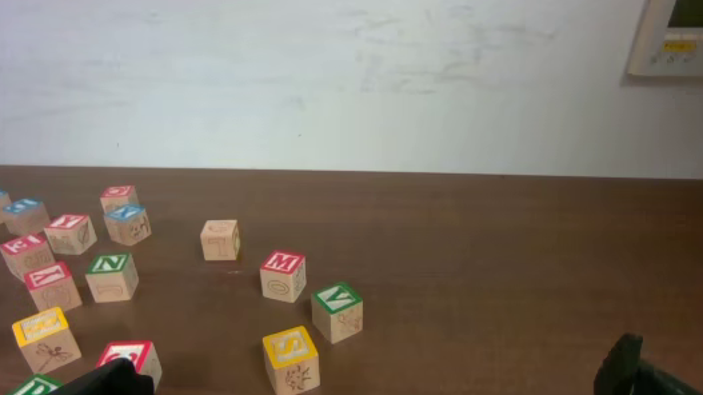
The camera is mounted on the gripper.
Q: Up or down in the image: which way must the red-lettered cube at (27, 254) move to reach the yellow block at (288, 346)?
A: Down
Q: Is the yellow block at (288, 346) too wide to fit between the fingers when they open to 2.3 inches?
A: No
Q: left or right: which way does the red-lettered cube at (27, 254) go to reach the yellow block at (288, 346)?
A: Right
